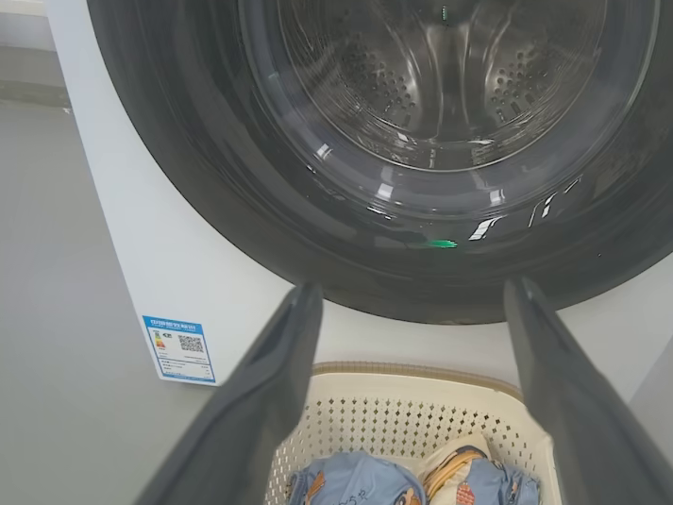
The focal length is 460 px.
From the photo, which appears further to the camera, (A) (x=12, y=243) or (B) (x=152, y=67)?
(A) (x=12, y=243)

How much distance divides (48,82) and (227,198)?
1031mm

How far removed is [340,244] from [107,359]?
429 millimetres

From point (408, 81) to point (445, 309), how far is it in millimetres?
207

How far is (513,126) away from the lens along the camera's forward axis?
0.382 metres

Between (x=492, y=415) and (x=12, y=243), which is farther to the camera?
(x=12, y=243)

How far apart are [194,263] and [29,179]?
0.738 m

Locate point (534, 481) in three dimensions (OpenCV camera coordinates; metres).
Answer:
(0.188, 0.221, 0.439)

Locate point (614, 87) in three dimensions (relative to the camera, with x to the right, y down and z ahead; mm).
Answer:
(206, -123, 310)

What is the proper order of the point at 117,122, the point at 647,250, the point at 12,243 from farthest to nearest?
the point at 12,243
the point at 117,122
the point at 647,250

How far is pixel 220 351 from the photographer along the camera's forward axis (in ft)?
1.903

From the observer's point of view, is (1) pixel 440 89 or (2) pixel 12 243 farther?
(2) pixel 12 243

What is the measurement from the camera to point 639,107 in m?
0.300

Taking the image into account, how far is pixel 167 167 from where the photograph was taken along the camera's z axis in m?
0.400

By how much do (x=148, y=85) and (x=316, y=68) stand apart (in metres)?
0.124

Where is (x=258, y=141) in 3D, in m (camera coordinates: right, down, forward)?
(-0.063, -0.091, 0.392)

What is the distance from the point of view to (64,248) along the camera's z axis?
2.872 ft

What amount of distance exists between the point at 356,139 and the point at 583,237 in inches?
8.42

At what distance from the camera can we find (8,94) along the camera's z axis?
3.983 ft

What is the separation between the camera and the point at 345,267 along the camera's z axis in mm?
429

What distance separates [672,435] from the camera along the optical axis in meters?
0.568

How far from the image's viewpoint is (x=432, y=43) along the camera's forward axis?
14.12 inches

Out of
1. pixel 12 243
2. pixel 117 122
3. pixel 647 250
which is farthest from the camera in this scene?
pixel 12 243
